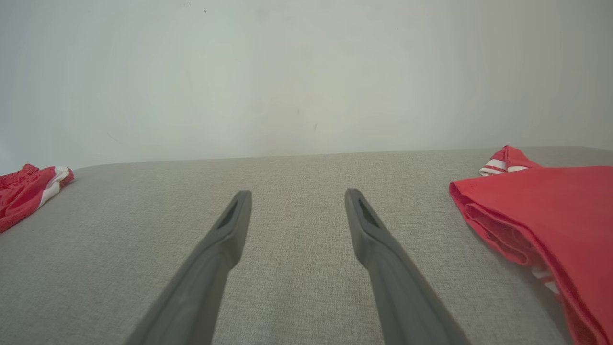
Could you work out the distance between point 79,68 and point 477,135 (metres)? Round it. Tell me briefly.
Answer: About 0.91 metres.
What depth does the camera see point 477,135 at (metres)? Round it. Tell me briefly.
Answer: Roughly 0.45 metres.
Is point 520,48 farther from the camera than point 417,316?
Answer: Yes.
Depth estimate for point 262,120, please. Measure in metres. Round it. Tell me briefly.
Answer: Around 0.53 metres.
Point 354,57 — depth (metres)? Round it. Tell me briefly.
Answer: 0.43 metres, roughly.
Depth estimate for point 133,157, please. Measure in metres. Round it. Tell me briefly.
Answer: It's about 0.65 metres away.
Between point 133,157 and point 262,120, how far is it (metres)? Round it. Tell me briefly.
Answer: Straight line: 0.42 metres.
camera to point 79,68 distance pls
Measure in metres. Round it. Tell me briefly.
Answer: 0.54 metres.
